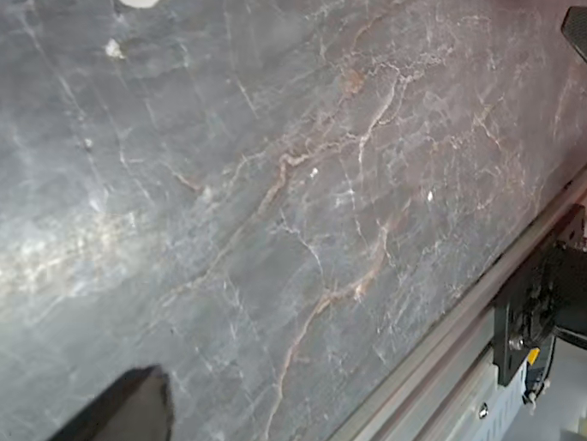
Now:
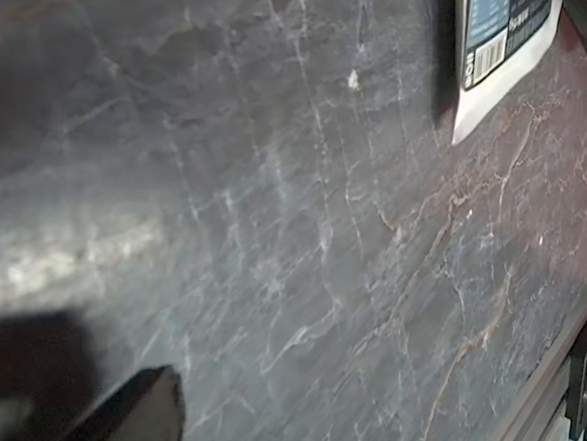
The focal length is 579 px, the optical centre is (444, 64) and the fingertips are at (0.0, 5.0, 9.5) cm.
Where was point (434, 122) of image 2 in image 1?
[244, 86]
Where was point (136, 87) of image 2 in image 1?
out of view
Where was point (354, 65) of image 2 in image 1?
[112, 35]
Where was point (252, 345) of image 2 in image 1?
[8, 298]
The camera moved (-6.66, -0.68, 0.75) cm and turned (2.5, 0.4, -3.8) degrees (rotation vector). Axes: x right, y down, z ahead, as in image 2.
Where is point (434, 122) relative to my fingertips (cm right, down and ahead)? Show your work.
Match in image 1: (244, 86)
Lens distortion: small
Without the rotation = (244, 86) rotated by (-2.5, -0.4, 3.8) degrees = (237, 98)
Parallax in x = 237 − 434 = -197 px
Pixels from centre = 237 − 444 = -207 px
Depth = (focal length × move right − pixels from centre × move ahead) ÷ parallax = (579 × (-6.66) − (-207) × 0.75) ÷ (-197) = (-3856.14 − (-155.25)) ÷ (-197) = -3700.89 ÷ (-197) = 18.8 cm
Right of the camera = (x − centre x) × depth ÷ focal length = (434 − 444) × 18.8 ÷ 579 = -0.3 cm
Down from the camera = (y − centre y) × depth ÷ focal length = (122 − 64) × 18.8 ÷ 579 = 1.9 cm
From the fingertips = (right, down, depth) − fingertips = (-0.3, 1.9, 18.8) − (0.0, 5.0, 9.5) = (-0.3, -3.1, 9.3) cm
If I closed now, would that point be between the fingertips? no
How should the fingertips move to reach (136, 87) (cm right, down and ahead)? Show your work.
Match in image 1: out of view, so can't triangulate
Depth ≈ 9.6 cm
Right of the camera = (x − centre x) × depth ÷ focal length = (136 − 444) × 9.6 ÷ 579 = -5.1 cm
Down from the camera = (y − centre y) × depth ÷ focal length = (87 − 64) × 9.6 ÷ 579 = 0.4 cm
From the fingertips = (right, down, depth) − fingertips = (-5.1, 0.4, 9.6) − (0.0, 5.0, 9.5) = (-5.1, -4.6, 0.1) cm
If I closed now, would that point be between the fingertips? no
